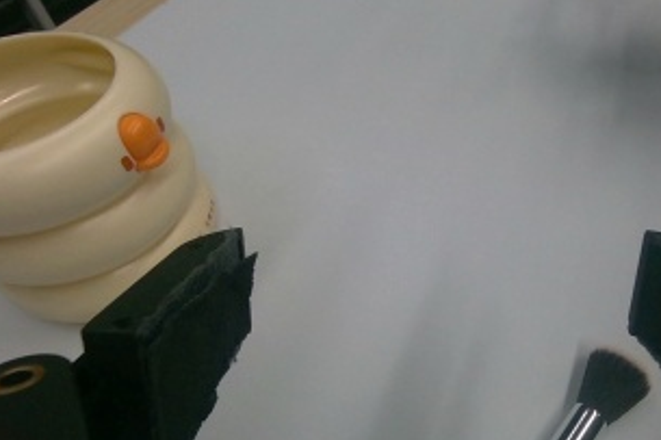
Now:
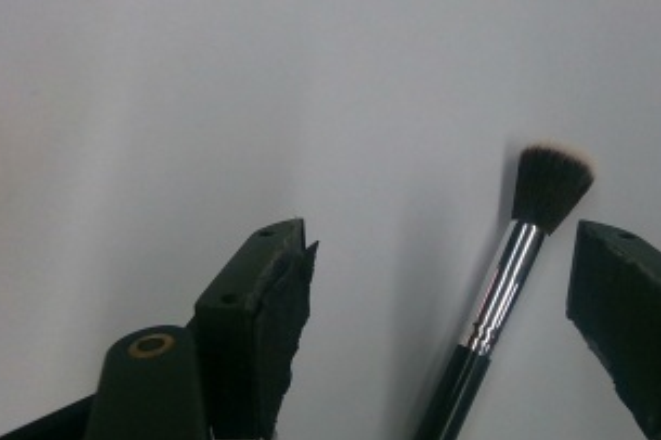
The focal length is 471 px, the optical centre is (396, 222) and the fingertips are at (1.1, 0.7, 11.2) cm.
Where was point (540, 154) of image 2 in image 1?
[606, 356]
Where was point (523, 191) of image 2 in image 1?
[589, 382]
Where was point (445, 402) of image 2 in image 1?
out of view
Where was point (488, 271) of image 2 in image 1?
[551, 439]
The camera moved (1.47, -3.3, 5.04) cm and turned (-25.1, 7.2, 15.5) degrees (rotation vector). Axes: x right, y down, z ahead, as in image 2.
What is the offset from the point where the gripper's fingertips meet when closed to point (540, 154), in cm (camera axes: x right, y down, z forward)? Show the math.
In image 1: (606, 356)
Lens distortion: small
Without the rotation = (606, 356) rotated by (25.1, -7.2, -15.5) degrees = (537, 96)
Shift in y = 96 - 154 = -58 px
Pixels from centre = 96 - 222 = -126 px
Depth = (focal length · move down - pixels from centre · move ahead) / shift = (471 · (-3.3) - (-126) · 5.04) / (-58) = (-1554.3 - (-635.04)) / (-58) = -919.26 / (-58) = 15.8 cm
Right of the camera = (x - centre x) · depth / focal length = (540 - 396) · 15.8 / 471 = 4.8 cm
Down from the camera = (y - centre y) · depth / focal length = (154 - 222) · 15.8 / 471 = -2.3 cm
Offset = (right, down, depth) - fingertips = (4.8, -2.3, 15.8) - (1.1, 0.7, 11.2) = (3.7, -3.0, 4.6) cm
Is that point where the fingertips would close? no
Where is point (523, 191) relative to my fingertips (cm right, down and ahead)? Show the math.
In image 1: (589, 382)
Lens distortion: small
Without the rotation = (589, 382) rotated by (25.1, -7.2, -15.5) degrees = (525, 124)
Shift in y = 124 - 191 = -67 px
Pixels from centre = 124 - 222 = -98 px
Depth = (focal length · move down - pixels from centre · move ahead) / shift = (471 · (-3.3) - (-98) · 5.04) / (-67) = (-1554.3 - (-493.92)) / (-67) = -1060.38 / (-67) = 15.8 cm
Right of the camera = (x - centre x) · depth / focal length = (523 - 396) · 15.8 / 471 = 4.3 cm
Down from the camera = (y - centre y) · depth / focal length = (191 - 222) · 15.8 / 471 = -1.0 cm
Offset = (right, down, depth) - fingertips = (4.3, -1.0, 15.8) - (1.1, 0.7, 11.2) = (3.2, -1.7, 4.6) cm
Is that point where the fingertips would close? no
